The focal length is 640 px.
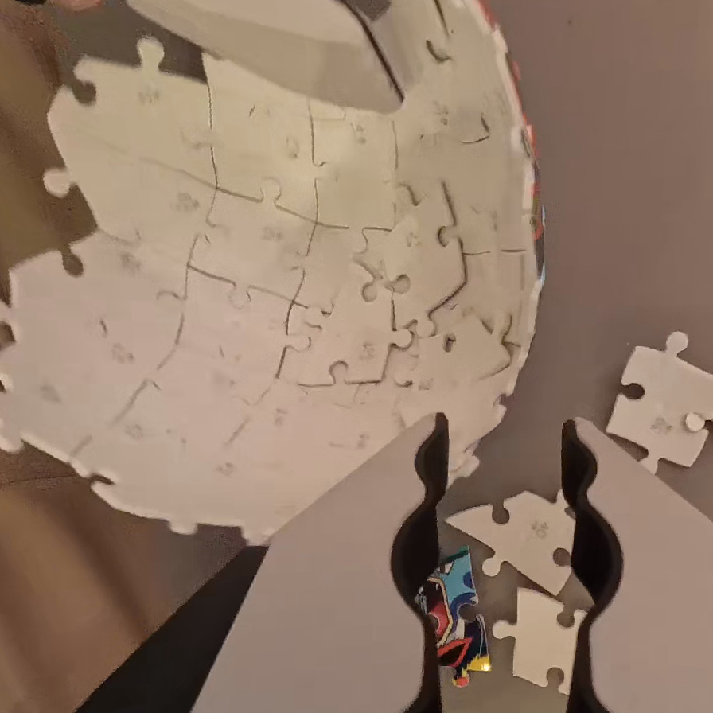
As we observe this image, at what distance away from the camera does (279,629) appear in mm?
80

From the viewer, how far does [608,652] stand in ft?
0.220

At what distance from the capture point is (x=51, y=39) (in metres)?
0.271

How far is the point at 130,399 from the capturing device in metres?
0.179

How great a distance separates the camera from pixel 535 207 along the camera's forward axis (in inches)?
5.36

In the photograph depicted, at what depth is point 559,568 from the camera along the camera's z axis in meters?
0.176

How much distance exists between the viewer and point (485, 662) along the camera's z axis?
181 mm

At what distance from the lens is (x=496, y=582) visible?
18.6cm
